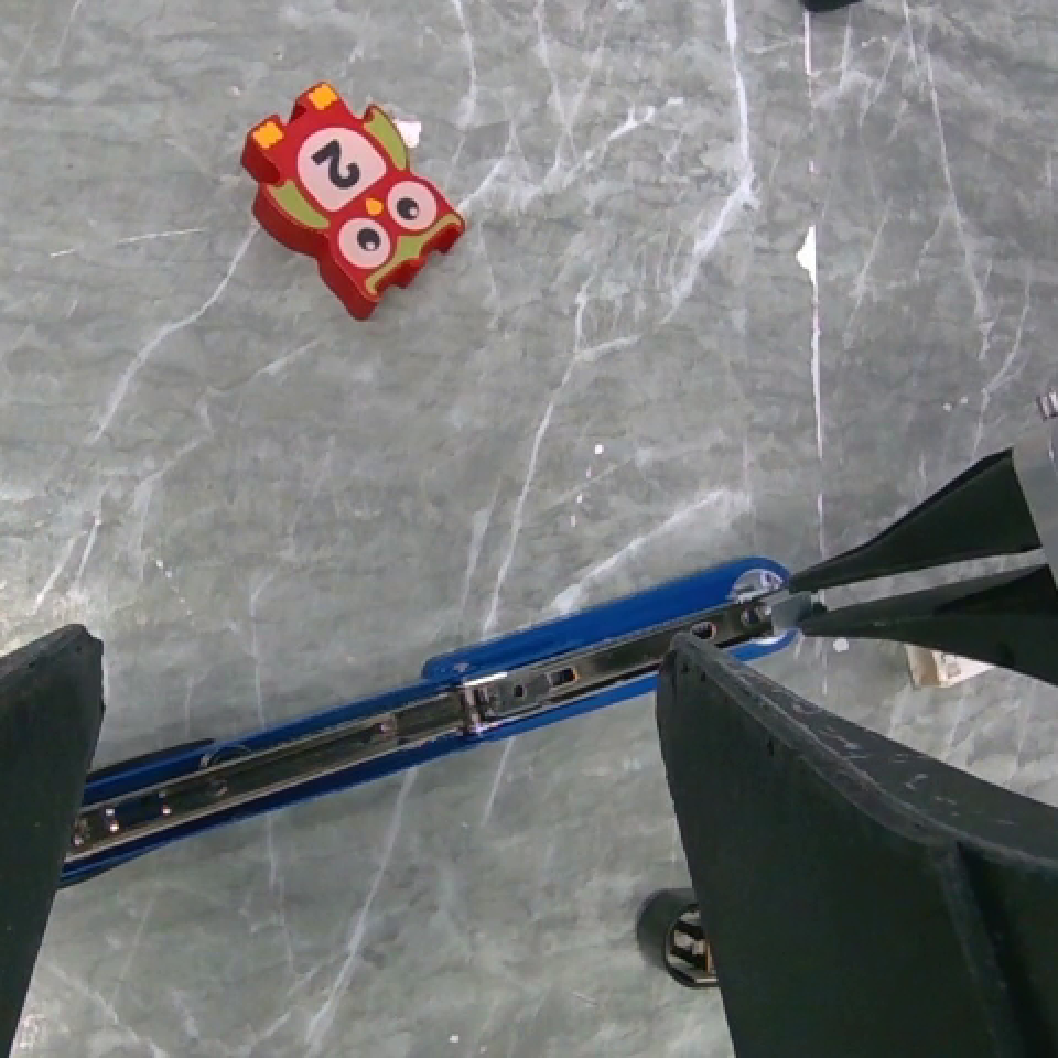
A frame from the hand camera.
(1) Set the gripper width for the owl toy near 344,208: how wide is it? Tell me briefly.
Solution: Just about 6.6 cm.
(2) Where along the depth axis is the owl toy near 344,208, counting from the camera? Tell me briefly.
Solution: It's 31.8 cm away.
